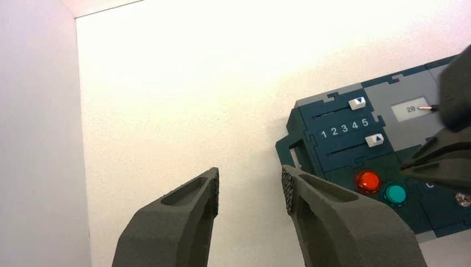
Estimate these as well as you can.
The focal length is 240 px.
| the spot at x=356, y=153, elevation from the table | 87 millimetres |
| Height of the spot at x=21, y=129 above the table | 122 millimetres |
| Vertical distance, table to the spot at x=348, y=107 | 86 millimetres |
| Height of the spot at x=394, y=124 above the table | 86 millimetres |
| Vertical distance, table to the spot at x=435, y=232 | 86 millimetres |
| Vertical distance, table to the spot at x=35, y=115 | 100 millimetres |
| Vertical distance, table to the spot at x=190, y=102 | 0 millimetres |
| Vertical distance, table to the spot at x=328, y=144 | 87 millimetres |
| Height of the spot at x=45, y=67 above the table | 84 millimetres |
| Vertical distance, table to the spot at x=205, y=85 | 0 millimetres |
